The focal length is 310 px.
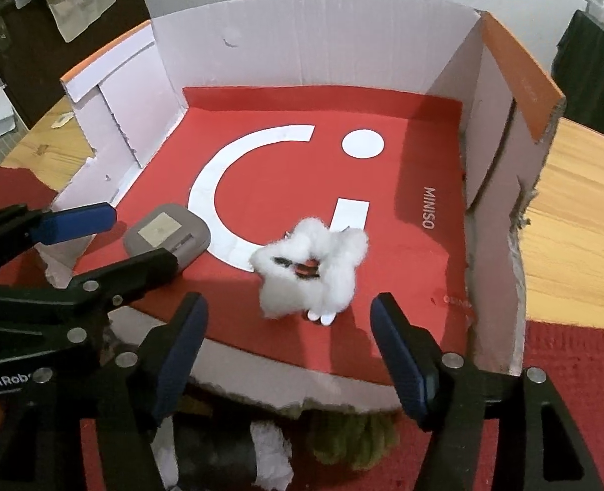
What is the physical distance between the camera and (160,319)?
16.3cm

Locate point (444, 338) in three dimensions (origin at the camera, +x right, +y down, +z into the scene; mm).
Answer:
(69, 46, 134)

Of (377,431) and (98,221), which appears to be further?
(98,221)

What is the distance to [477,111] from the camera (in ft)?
0.588

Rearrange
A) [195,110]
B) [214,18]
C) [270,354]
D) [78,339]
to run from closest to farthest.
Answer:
[78,339] < [270,354] < [214,18] < [195,110]

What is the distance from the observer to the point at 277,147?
23.6 cm

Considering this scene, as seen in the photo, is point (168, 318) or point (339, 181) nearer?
point (168, 318)

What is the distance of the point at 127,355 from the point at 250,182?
16.5 centimetres

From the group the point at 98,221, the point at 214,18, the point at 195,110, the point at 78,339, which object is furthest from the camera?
the point at 195,110

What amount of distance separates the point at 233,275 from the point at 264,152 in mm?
108

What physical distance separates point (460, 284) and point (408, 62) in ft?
0.520

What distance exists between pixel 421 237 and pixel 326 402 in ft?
0.388

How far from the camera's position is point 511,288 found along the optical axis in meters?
0.104

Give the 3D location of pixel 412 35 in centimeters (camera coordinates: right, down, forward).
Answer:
(8.0, -14.4, 16.9)

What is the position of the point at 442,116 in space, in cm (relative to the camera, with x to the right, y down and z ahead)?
(11.4, -9.9, 21.2)

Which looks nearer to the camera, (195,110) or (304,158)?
(304,158)

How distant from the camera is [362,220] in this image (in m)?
0.189

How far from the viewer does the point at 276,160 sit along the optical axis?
22.8 cm

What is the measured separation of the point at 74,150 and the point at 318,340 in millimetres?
366

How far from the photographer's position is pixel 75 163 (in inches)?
11.08

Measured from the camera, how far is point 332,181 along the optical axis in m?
0.210

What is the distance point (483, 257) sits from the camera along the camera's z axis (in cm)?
14.4

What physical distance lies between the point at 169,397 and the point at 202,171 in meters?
0.193
